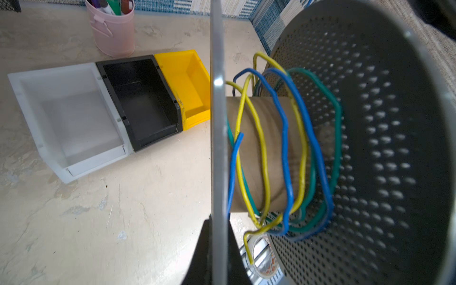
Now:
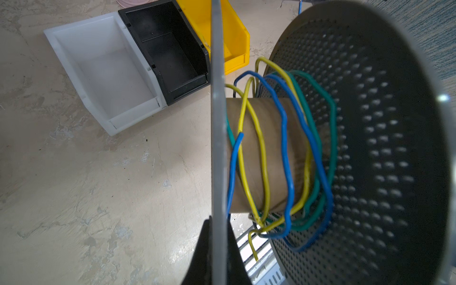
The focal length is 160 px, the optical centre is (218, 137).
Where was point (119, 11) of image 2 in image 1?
[96, 63]
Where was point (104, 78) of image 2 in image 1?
[69, 119]
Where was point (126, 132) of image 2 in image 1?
[84, 178]
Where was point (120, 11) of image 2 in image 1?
[97, 63]
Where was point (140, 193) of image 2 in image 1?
[90, 248]
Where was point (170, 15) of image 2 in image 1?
[148, 68]
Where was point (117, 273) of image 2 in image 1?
out of view
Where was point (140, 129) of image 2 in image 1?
[100, 174]
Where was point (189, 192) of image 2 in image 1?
[146, 243]
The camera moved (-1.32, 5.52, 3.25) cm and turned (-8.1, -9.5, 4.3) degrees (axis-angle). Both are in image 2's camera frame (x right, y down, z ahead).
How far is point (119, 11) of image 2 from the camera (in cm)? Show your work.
Match in image 1: (96, 63)
Lens distortion: small, but non-square pixels can throw off triangulation
Depth ≈ 30.5 cm
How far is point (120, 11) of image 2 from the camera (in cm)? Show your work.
Match in image 1: (97, 63)
Lens distortion: small, but non-square pixels can throw off triangulation
Depth ≈ 30.5 cm
